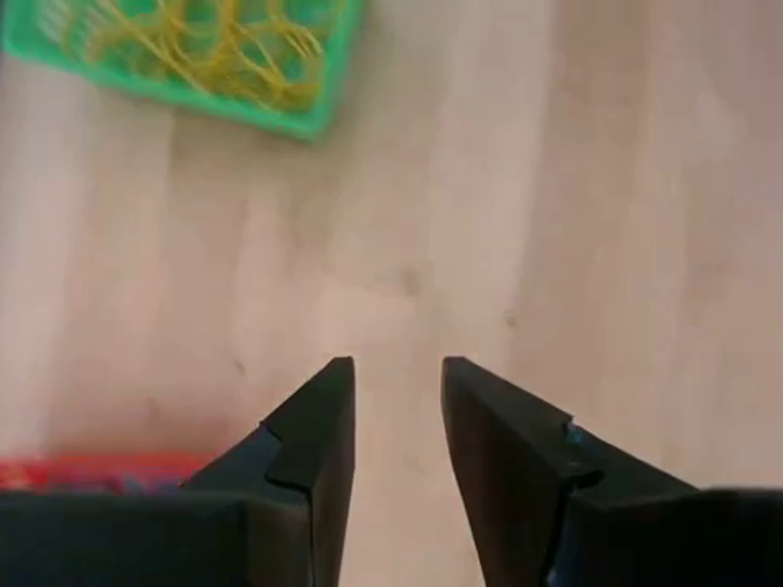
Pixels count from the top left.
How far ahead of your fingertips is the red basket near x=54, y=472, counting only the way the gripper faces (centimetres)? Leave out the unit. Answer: 9.0
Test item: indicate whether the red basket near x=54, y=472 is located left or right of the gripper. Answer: left
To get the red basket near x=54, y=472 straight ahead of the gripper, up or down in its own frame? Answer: down
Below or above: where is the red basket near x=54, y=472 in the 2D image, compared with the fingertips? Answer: below
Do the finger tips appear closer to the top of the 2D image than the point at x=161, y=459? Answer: yes
